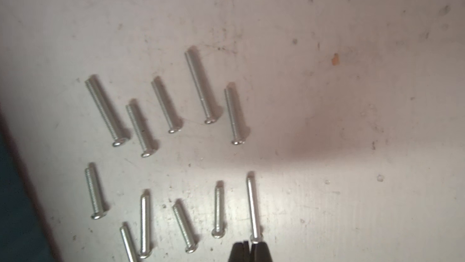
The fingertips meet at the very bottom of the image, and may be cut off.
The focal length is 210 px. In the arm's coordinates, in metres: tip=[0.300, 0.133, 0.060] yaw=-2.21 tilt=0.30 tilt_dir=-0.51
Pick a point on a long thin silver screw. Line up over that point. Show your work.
Long thin silver screw: at (252, 207)
Going straight down, the gripper lands at: (261, 200)
Error right in the picture ~ -0.006 m
Error up in the picture ~ -0.004 m
Picture right, in the arm's axes = (cos(yaw), sin(yaw)) = (cos(-2.21), sin(-2.21)) = (-0.597, -0.803)
Picture up, in the arm's axes = (-sin(yaw), cos(yaw)) = (0.803, -0.597)
Move = error right * picture right + error up * picture up = -0.006 * (-0.597, -0.803) + (-0.004) * (0.803, -0.597) = (0.000, 0.007) m
Target = tip + move = (0.300, 0.133) + (0.000, 0.007) = (0.300, 0.140) m
Length of the move = sqrt(0.000**2 + 0.007**2) = 0.007 m
Lined up to begin with (within 0.02 m)? 0.007 < 0.02, so yes
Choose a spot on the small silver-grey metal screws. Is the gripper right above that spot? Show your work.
Small silver-grey metal screws: at (105, 110)
Going straight down, the gripper lands at: (261, 200)
Error right in the picture ~ -0.099 m
Error up in the picture ~ 0.056 m
Picture right, in the arm's axes = (cos(yaw), sin(yaw)) = (cos(-2.21), sin(-2.21)) = (-0.597, -0.803)
Picture up, in the arm's axes = (-sin(yaw), cos(yaw)) = (0.803, -0.597)
Move = error right * picture right + error up * picture up = -0.099 * (-0.597, -0.803) + 0.056 * (0.803, -0.597) = (0.104, 0.046) m
Target = tip + move = (0.300, 0.133) + (0.104, 0.046) = (0.404, 0.179) m
Length of the move = sqrt(0.104**2 + 0.046**2) = 0.114 m
Lined up (within 0.02 m)? 0.114 >= 0.02, so no
